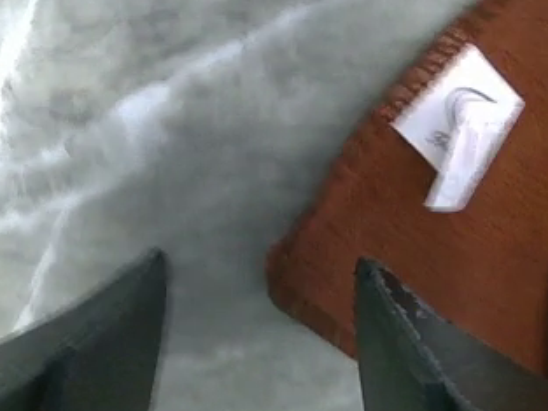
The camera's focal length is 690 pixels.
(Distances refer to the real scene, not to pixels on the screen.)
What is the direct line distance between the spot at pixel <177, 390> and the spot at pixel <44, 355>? 8.2 centimetres
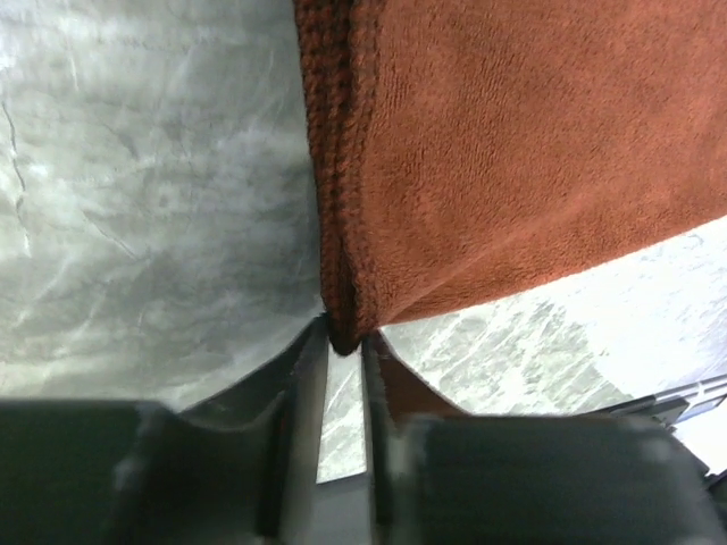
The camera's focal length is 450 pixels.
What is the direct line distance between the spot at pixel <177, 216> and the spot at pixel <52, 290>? 3.5 centimetres
